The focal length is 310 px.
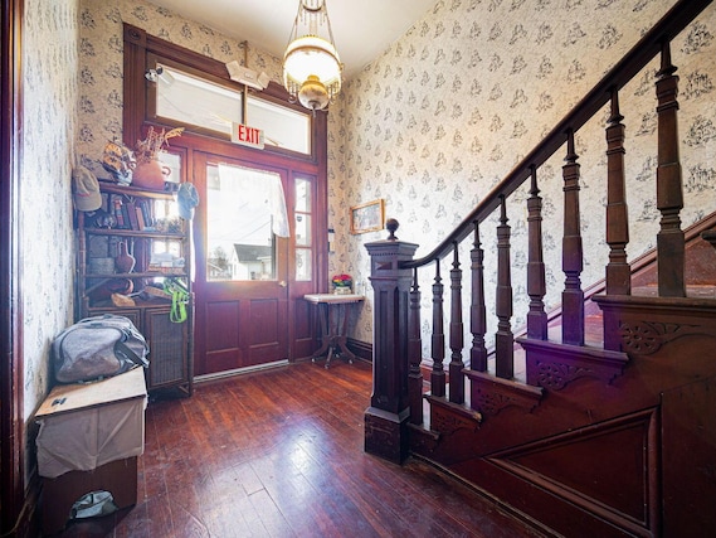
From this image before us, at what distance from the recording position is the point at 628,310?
1.00 m

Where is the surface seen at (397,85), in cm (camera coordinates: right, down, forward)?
(45, -208, 352)

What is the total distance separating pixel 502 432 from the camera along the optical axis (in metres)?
1.37

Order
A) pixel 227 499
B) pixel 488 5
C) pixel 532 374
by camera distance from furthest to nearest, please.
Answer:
pixel 488 5 > pixel 227 499 > pixel 532 374

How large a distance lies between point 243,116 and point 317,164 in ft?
3.25

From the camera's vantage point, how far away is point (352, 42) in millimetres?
3556

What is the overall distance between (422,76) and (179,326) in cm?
338

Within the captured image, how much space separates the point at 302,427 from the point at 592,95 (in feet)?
7.81

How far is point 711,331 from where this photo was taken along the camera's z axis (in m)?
0.85

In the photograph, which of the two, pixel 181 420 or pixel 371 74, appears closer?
pixel 181 420

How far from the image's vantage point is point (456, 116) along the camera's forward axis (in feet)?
9.52

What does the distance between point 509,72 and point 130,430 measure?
3417 millimetres

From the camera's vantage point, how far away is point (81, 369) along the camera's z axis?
1763mm

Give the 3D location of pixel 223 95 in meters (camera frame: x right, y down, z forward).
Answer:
(-1.50, -1.94, 3.57)

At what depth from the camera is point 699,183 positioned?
163cm

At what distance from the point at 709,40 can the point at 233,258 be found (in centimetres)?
398

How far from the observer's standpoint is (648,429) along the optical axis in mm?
976

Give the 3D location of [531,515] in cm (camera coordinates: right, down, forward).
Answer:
(73, 103, 128)

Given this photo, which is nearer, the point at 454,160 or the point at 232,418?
the point at 232,418

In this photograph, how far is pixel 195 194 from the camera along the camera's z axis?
9.43ft

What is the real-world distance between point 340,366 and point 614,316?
3011 millimetres

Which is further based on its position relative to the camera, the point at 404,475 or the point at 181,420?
the point at 181,420

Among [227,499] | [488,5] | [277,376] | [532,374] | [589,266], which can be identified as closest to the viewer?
[532,374]
